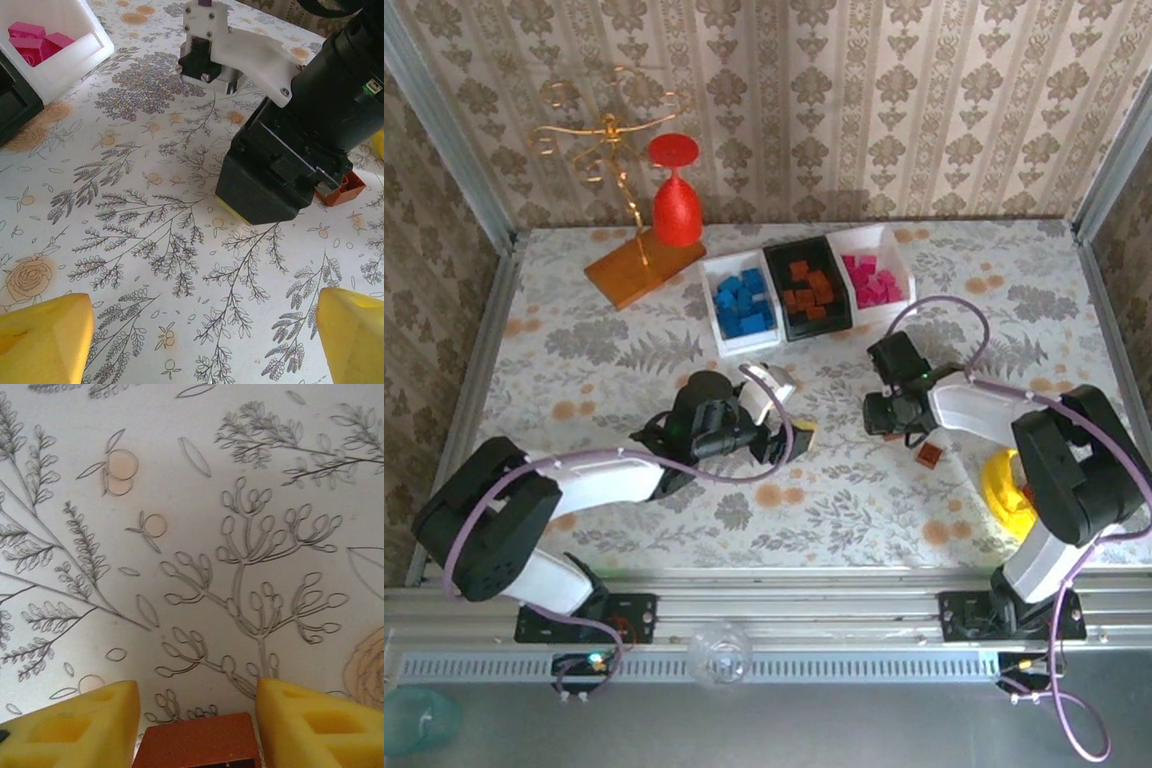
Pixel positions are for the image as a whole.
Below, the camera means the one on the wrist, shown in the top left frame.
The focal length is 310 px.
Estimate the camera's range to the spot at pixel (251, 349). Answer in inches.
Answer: 7.6 inches
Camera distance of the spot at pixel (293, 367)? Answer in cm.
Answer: 18.9 centimeters
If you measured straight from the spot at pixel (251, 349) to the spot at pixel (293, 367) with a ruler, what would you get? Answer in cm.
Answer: 2.7 centimeters
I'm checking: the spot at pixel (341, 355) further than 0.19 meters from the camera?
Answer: No
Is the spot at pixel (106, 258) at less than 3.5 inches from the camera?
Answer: No
